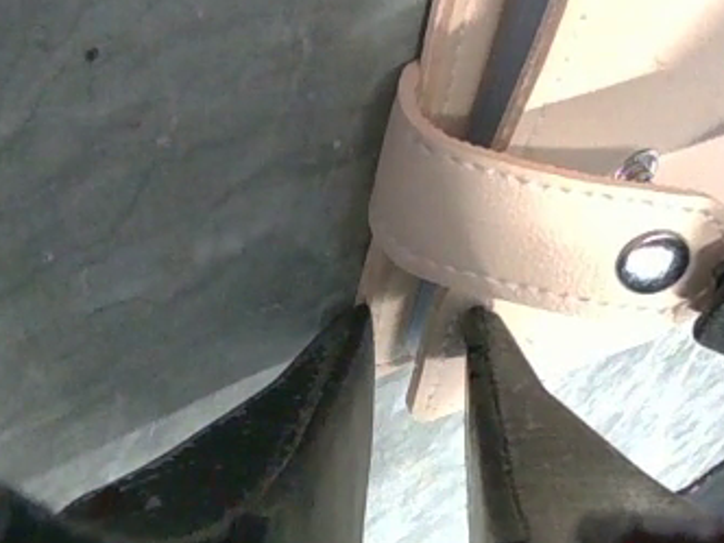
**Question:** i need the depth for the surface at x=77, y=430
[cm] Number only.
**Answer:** 13.2

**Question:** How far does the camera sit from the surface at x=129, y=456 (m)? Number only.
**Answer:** 0.143

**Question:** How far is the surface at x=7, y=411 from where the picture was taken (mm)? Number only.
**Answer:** 122

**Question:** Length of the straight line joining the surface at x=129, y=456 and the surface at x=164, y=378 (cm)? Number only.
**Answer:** 1.5

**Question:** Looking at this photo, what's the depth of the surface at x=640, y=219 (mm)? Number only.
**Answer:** 115

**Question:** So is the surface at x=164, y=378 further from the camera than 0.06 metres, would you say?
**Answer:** yep

